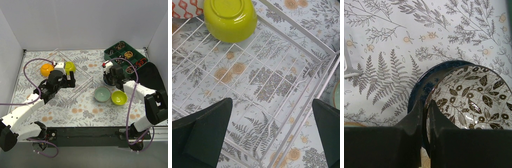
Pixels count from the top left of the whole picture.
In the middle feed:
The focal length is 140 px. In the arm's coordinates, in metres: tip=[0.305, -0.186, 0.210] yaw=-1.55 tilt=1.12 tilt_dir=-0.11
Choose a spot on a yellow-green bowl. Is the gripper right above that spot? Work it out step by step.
Yellow-green bowl: at (230, 17)
Spot straight below the gripper: (252, 109)
Gap right in the picture ≈ -0.058 m
Gap up in the picture ≈ 0.159 m
Picture right, in the arm's axes = (cos(yaw), sin(yaw)) = (cos(-1.55), sin(-1.55)) = (0.021, -1.000)
Picture up, in the arm's axes = (-sin(yaw), cos(yaw)) = (1.000, 0.021)
Move = gap right × picture right + gap up × picture up = -0.058 × (0.021, -1.000) + 0.159 × (1.000, 0.021) = (0.158, 0.061) m
New position = tip + move = (0.305, -0.186) + (0.158, 0.061) = (0.463, -0.125) m
Length of the move = √(0.158² + 0.061²) = 0.169 m
Lined up (within 0.02 m)? 0.169 ≥ 0.02, so no
